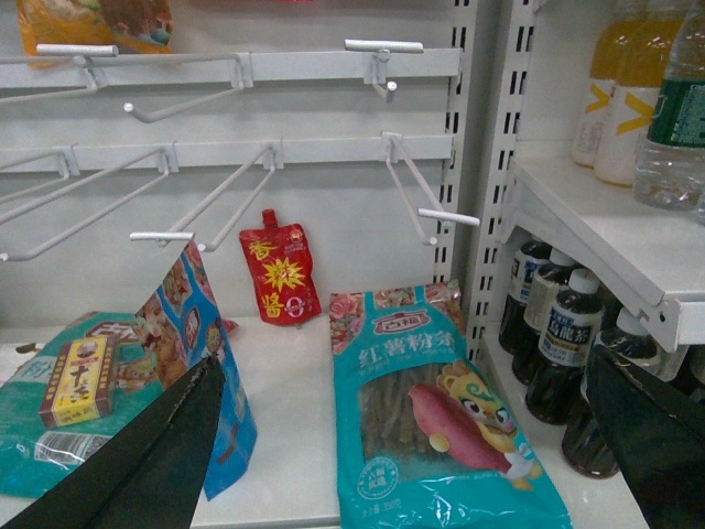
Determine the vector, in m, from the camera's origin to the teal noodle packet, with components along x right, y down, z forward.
0.069, 0.168, 0.418
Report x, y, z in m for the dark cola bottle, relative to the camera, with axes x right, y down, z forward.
0.239, -0.032, 0.612
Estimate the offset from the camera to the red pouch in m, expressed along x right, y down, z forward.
-0.118, -0.020, 0.639
